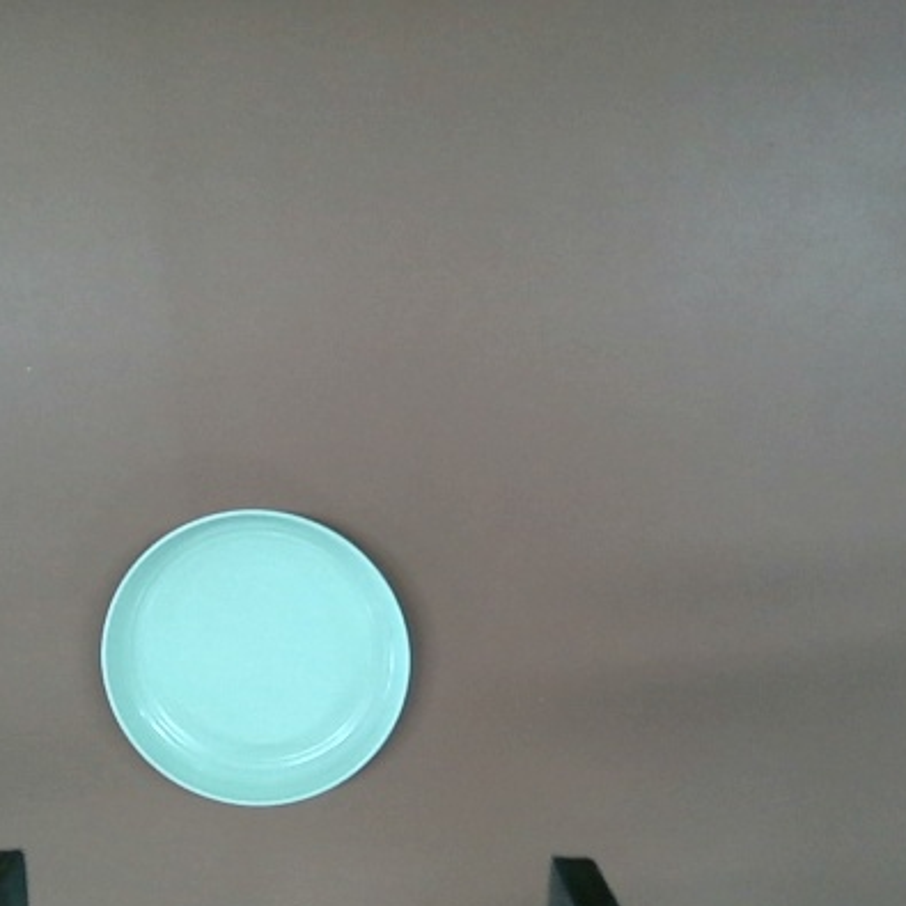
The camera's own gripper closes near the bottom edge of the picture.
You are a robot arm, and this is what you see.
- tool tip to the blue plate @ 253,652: 43.3 cm
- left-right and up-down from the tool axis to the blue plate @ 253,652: left: 5.2 cm and down: 5.5 cm
